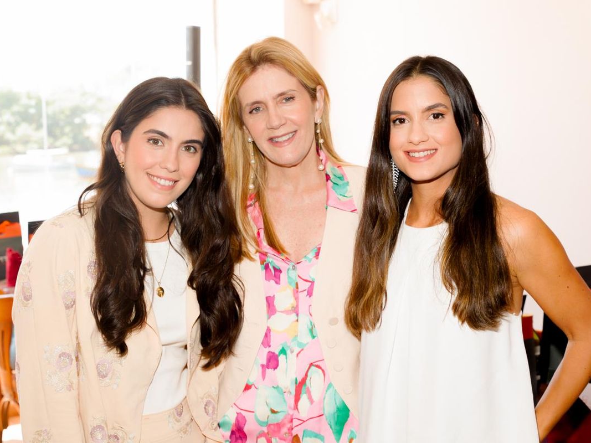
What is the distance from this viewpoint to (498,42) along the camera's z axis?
3.68 metres

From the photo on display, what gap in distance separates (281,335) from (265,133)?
26.1 inches

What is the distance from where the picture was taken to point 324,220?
7.17ft

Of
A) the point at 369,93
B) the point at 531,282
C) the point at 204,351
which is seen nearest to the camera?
the point at 531,282

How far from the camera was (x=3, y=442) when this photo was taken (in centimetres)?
423

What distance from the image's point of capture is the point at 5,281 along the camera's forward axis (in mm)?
4042

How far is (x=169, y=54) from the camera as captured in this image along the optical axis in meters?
5.88

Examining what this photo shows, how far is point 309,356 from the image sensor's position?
1.99 m

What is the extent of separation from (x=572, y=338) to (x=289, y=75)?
3.85ft

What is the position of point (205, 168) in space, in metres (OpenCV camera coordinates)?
(-0.29, -0.17, 2.12)

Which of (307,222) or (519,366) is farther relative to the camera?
(307,222)

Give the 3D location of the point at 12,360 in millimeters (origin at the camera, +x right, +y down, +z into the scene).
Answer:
(-1526, 748, 3524)

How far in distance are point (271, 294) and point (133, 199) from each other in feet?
1.68

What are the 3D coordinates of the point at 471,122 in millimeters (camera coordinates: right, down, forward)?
(448, -254, 1692)

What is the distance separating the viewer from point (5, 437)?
4.31 m

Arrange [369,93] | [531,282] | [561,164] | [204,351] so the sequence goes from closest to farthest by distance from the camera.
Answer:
1. [531,282]
2. [204,351]
3. [561,164]
4. [369,93]

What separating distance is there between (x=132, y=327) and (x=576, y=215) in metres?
2.43

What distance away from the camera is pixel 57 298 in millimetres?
1703

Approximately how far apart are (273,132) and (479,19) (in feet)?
7.13

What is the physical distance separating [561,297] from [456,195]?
358 mm

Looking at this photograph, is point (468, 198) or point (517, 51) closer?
point (468, 198)

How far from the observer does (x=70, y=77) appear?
533 centimetres

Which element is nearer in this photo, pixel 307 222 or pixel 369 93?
pixel 307 222
